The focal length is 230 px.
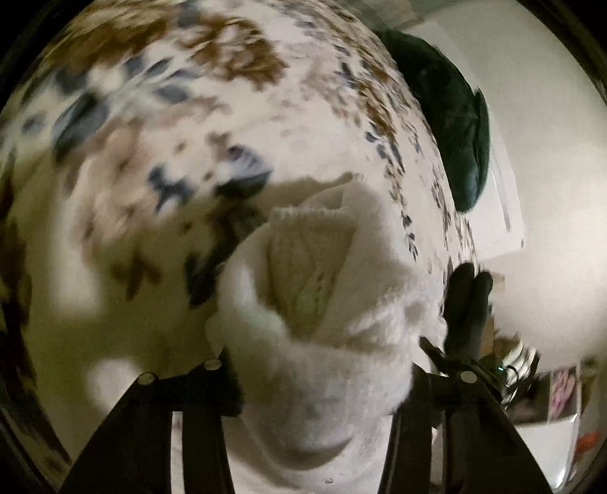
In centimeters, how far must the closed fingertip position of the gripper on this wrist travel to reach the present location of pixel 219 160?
11.5

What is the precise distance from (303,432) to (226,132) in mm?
179

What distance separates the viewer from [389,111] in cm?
41.6

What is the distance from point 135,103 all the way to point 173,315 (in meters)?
0.136

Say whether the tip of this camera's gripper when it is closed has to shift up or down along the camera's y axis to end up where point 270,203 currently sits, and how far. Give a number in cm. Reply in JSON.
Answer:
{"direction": "up", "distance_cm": 7.3}

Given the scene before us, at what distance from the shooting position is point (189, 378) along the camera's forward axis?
70 mm

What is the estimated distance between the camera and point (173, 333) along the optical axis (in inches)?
4.14

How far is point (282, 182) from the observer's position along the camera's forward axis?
6.84 inches

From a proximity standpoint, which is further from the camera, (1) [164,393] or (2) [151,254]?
(2) [151,254]

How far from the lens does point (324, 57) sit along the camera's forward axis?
0.269 meters

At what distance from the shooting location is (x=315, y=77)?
0.784 ft

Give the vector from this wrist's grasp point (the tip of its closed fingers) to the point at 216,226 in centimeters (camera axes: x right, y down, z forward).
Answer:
(-5.3, -5.3, 0.1)

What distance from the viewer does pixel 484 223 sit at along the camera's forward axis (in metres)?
1.324

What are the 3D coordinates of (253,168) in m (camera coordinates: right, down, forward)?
(-0.037, -0.064, 0.157)

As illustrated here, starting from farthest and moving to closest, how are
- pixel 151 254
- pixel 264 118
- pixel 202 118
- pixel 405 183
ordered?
1. pixel 405 183
2. pixel 264 118
3. pixel 202 118
4. pixel 151 254

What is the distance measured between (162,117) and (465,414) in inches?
8.29

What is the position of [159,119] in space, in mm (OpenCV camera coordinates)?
(-93, -88, 108)

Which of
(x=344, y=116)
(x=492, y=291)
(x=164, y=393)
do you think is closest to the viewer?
(x=164, y=393)

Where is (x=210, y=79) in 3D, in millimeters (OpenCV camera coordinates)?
(-76, -144, 135)

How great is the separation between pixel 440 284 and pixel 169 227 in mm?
504

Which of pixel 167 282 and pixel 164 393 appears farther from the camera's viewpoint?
pixel 167 282

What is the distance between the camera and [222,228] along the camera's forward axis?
0.134m

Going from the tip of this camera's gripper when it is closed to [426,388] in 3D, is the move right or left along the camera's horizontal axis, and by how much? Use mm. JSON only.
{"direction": "right", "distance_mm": 42}

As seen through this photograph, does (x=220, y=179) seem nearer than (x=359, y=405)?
No

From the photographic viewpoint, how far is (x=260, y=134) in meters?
0.164

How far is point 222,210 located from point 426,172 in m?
0.582

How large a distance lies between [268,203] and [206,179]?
0.049 meters
